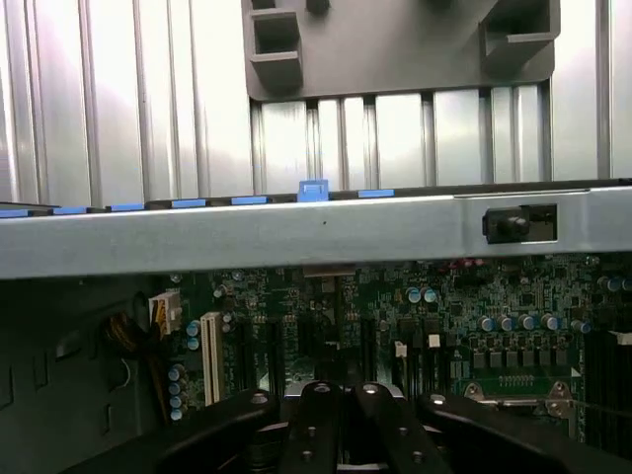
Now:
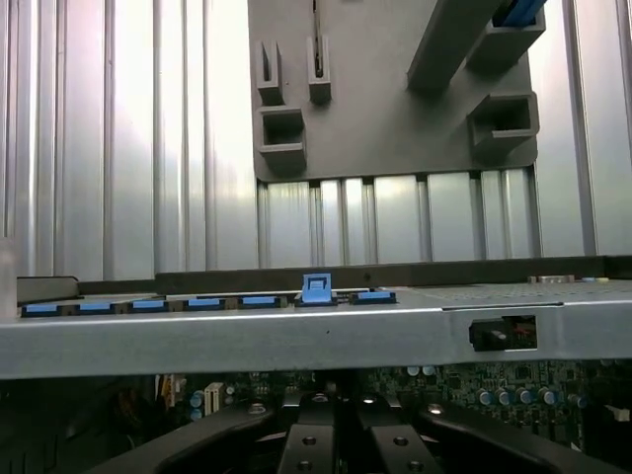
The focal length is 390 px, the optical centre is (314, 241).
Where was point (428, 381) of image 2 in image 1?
[429, 309]
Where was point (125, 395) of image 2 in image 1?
[117, 318]
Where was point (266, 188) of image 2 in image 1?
[259, 109]
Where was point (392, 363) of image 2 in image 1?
[397, 258]
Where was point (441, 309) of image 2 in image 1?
[453, 197]
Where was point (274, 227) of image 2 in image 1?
[269, 152]
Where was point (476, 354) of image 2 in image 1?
[489, 246]
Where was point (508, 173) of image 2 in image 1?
[520, 90]
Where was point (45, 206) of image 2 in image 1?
[24, 133]
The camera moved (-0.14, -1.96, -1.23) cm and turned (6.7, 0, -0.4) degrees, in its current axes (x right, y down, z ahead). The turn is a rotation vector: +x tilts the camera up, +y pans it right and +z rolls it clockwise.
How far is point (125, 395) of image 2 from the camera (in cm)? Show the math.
In image 1: (117, 318)
Lens distortion: small
Corrected for the turn = (117, 318) rotated by (-6.7, 0, 0.4) degrees = (110, 365)
Shift in y = 365 - 395 = -30 px
Pixels from centre = 365 - 241 = 124 px
Depth = (focal length * move down - pixels from centre * move ahead) / shift = (390 * (-1.96) - 124 * (-1.23)) / (-30) = (-764.4 - (-152.52)) / (-30) = -611.88 / (-30) = 20.4 cm
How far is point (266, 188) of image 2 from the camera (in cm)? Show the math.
In image 1: (259, 109)
Lens distortion: small
Corrected for the turn = (259, 109) rotated by (-6.7, 0, 0.4) degrees = (261, 158)
Shift in y = 158 - 188 = -30 px
Pixels from centre = 158 - 241 = -83 px
Depth = (focal length * move down - pixels from centre * move ahead) / shift = (390 * (-1.96) - (-83) * (-1.23)) / (-30) = (-764.4 - 102.09) / (-30) = -866.49 / (-30) = 28.9 cm
